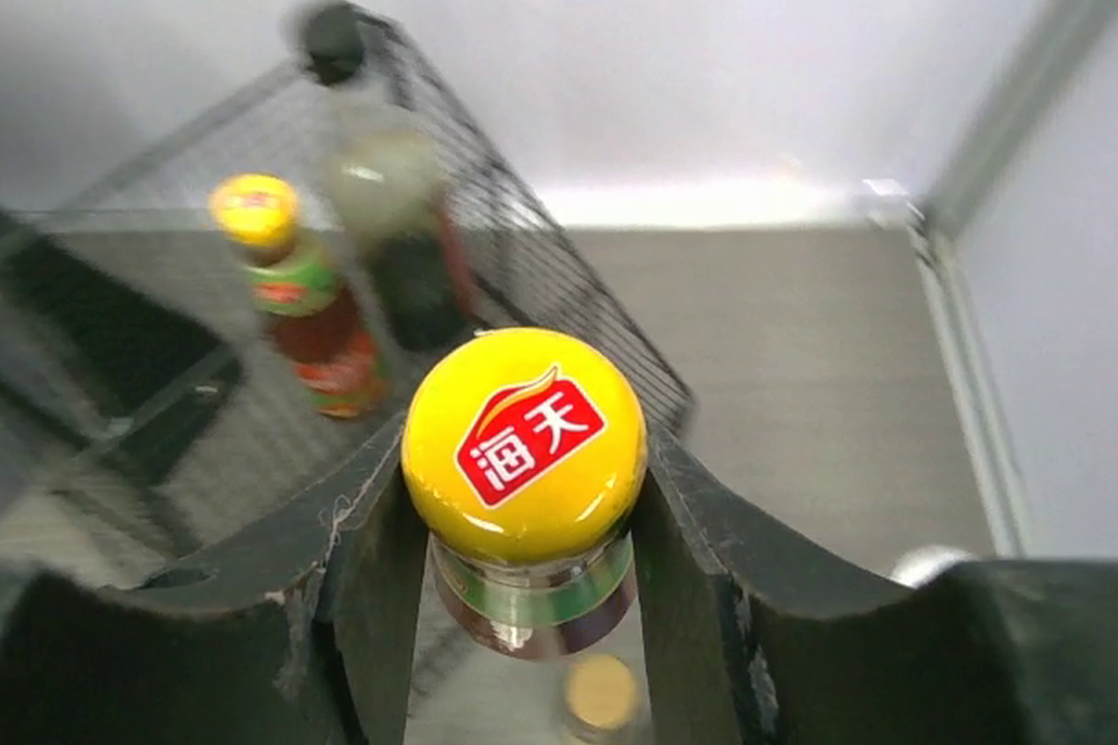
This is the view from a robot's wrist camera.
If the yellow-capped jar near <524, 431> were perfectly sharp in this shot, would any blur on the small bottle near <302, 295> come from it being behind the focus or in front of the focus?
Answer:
behind the focus
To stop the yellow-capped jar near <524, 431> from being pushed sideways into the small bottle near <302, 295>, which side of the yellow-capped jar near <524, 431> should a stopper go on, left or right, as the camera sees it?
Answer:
left
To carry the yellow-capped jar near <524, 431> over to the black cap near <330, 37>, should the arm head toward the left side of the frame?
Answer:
yes
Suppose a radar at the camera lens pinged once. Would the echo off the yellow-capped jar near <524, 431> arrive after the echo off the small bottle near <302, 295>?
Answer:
no
